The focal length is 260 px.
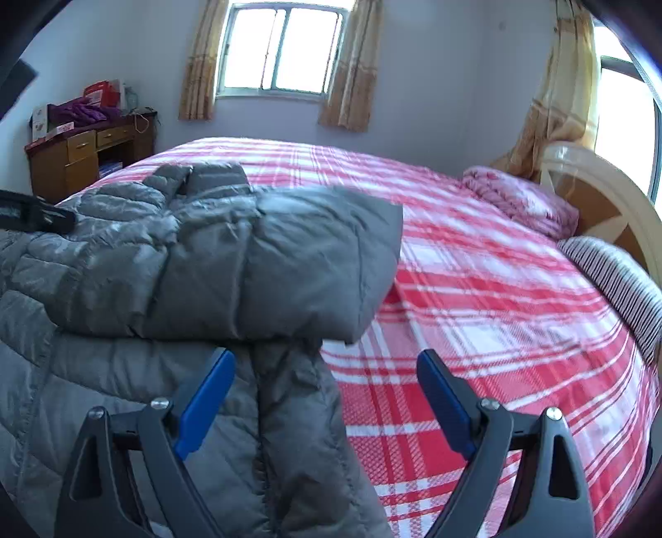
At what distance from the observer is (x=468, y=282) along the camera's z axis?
30.8 centimetres

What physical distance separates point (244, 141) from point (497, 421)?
134.2 cm

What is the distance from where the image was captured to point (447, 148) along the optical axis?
188.7cm

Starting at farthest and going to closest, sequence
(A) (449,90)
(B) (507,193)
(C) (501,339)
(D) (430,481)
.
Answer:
(A) (449,90)
(B) (507,193)
(C) (501,339)
(D) (430,481)

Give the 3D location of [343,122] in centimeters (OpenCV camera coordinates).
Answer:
(16.4, -126.9, 171.6)

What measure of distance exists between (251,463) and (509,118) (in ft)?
7.368

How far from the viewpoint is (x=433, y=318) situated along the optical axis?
0.238 m

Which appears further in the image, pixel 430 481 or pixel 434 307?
pixel 434 307

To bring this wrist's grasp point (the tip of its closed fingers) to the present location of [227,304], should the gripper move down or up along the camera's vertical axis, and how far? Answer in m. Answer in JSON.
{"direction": "up", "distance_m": 0.024}

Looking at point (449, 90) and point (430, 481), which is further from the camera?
point (449, 90)

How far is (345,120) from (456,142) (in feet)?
3.487

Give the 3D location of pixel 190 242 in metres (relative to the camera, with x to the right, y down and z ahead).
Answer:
(-0.087, -0.027, 0.149)

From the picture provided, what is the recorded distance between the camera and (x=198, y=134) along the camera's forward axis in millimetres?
1787

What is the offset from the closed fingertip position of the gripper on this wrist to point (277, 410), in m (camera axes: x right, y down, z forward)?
(-0.025, 0.030, -0.012)

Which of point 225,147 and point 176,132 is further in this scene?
point 176,132

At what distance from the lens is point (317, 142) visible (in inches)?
76.06

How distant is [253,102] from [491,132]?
6.541 feet

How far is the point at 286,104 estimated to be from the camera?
173.4 centimetres

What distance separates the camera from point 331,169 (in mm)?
707

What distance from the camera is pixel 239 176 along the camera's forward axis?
1.273ft

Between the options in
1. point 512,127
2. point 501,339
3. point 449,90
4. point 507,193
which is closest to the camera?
point 501,339

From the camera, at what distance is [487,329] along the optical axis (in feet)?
0.763

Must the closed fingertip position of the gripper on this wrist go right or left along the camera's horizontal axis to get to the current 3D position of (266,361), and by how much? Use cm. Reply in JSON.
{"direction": "left", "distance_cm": 3.3}

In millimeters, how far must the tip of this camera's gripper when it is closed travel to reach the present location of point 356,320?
24

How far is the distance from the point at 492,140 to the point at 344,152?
136.4 cm

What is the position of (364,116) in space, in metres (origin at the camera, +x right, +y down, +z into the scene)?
(0.339, -1.352, 1.715)

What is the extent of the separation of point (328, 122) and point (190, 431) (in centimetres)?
219.0
